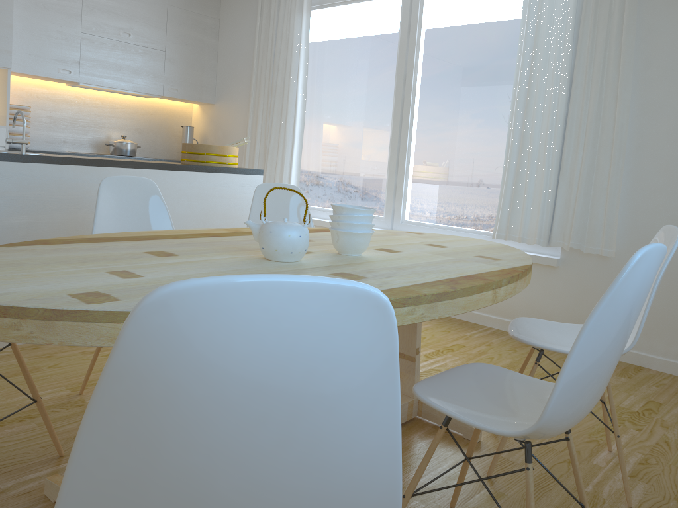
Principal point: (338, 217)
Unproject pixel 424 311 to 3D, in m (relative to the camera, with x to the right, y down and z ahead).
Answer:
(0.20, 0.22, 1.38)

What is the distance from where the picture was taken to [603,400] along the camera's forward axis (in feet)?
7.25

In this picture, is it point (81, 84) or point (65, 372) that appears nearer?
point (65, 372)

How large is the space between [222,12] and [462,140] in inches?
121

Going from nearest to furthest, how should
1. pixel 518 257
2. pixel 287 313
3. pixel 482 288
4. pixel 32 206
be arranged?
pixel 287 313 → pixel 482 288 → pixel 518 257 → pixel 32 206

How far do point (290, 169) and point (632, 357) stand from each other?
9.93 ft

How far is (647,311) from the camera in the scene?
6.01ft

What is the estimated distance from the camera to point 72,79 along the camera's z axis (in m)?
4.93

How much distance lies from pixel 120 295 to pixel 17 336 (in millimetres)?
190

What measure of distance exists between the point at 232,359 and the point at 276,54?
4984mm

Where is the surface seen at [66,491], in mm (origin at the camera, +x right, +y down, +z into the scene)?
(-280, 282, 602)

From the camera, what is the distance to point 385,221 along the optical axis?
15.3ft

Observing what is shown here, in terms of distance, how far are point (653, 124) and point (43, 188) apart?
331cm

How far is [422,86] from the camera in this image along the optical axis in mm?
4460

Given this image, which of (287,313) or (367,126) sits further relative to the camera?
(367,126)

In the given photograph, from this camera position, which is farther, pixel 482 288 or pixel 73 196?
pixel 73 196

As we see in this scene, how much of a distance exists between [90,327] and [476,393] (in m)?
0.97

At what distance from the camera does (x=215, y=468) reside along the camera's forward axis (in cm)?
60

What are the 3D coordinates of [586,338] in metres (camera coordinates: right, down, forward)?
(0.49, 0.24, 1.16)

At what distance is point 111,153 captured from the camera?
5.49 metres

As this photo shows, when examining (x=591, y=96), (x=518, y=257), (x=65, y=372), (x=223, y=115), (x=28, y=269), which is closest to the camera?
(x=28, y=269)

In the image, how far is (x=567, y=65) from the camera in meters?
3.54

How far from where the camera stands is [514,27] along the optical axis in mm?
3963
